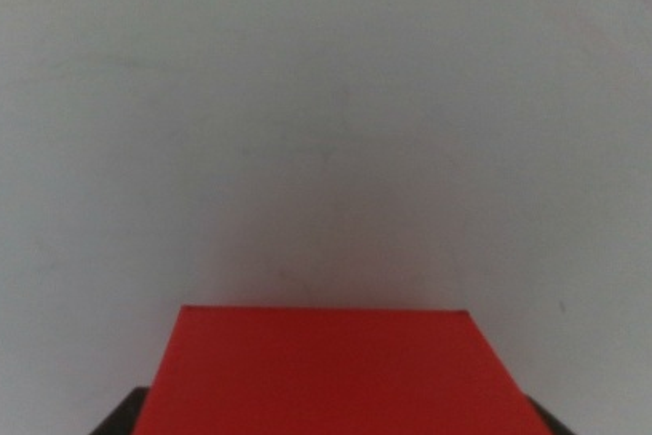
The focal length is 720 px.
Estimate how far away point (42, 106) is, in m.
0.127
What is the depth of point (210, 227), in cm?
13.5
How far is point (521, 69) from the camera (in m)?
0.127
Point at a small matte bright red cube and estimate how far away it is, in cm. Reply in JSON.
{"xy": [341, 426], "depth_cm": 9.7}
